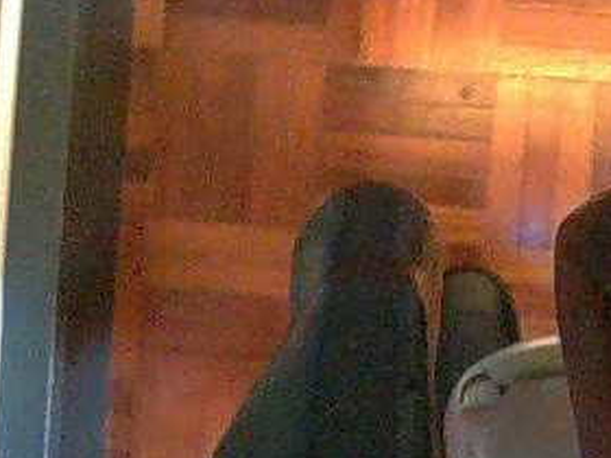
camera to the spot at <214, 129> distance pls
Give it in cm. Digits only. -> 65.2
I need to know which is nearer the camera, the spot at <27, 5> or the spot at <140, 173>. -> spot at <27, 5>
camera to the spot at <112, 304> distance pls
Give it in cm. Digits only. -> 65.3
